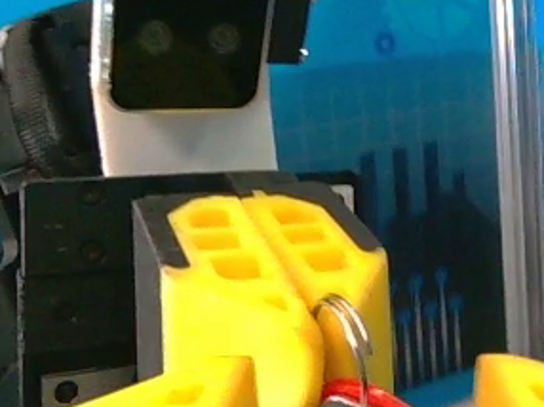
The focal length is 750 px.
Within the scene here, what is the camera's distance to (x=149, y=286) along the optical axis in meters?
0.171

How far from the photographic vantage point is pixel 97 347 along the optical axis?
20.9cm

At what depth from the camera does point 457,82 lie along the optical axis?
2.938 feet

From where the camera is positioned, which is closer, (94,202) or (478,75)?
(94,202)

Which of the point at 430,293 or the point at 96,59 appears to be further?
the point at 430,293

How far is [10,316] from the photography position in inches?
11.12

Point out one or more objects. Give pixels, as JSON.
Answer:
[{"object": "keyring", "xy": [347, 320]}]

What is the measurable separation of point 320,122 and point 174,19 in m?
0.655

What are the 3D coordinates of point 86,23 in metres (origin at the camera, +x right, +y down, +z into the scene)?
(-0.064, -0.063, 0.261)

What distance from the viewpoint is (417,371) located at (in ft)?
3.119

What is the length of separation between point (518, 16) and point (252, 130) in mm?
751

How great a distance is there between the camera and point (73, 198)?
0.198 m

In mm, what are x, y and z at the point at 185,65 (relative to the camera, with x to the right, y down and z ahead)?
(-23, -37, 199)

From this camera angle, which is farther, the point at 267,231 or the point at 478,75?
the point at 478,75

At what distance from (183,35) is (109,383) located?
96mm

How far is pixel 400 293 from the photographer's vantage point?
0.921 metres

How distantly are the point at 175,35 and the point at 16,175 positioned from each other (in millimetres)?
120

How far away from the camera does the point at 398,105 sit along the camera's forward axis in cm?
87.2
